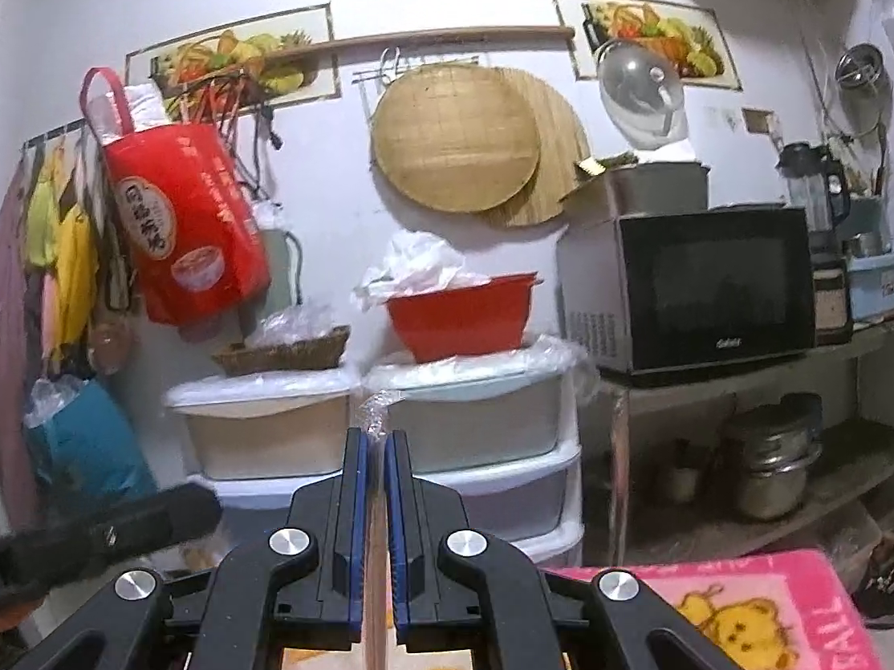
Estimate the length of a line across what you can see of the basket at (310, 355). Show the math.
True size ≈ 22.4 cm
Opposite edges: (221, 367), (345, 345)
Size in pixels = sqrt((345 - 221)^2 + (367 - 345)^2) = 126 px
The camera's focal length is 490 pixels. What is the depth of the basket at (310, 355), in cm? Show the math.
Depth = focal length * true size / size in pixels = 490 * 22.4 / 126 = 87.1 cm
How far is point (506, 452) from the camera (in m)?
0.758
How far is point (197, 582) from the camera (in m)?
0.073
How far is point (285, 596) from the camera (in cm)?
7.1
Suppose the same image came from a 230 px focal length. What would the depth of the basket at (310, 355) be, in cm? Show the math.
Depth = focal length * true size / size in pixels = 230 * 22.4 / 126 = 40.9 cm
